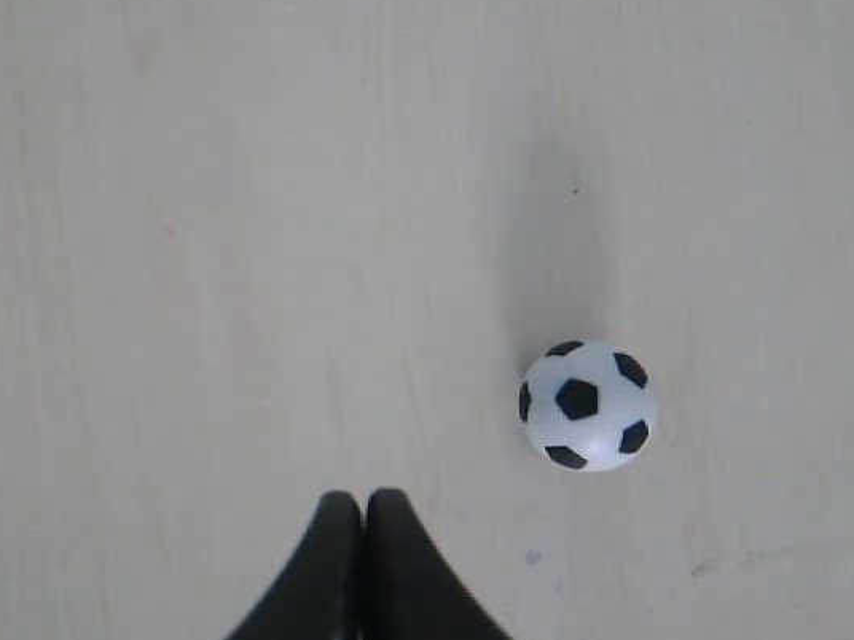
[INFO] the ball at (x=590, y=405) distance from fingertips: 3.8 inches
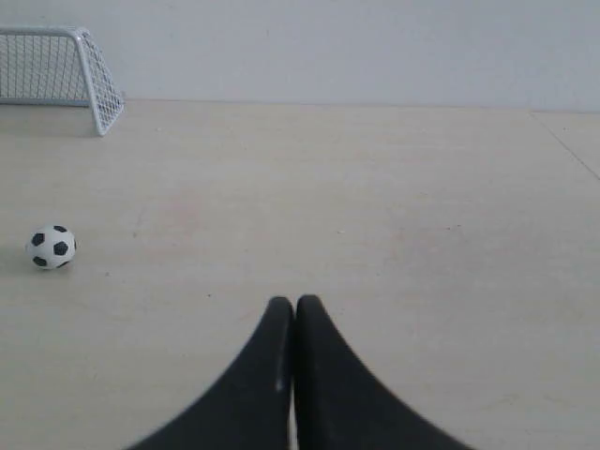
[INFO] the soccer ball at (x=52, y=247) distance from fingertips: 12.0 inches
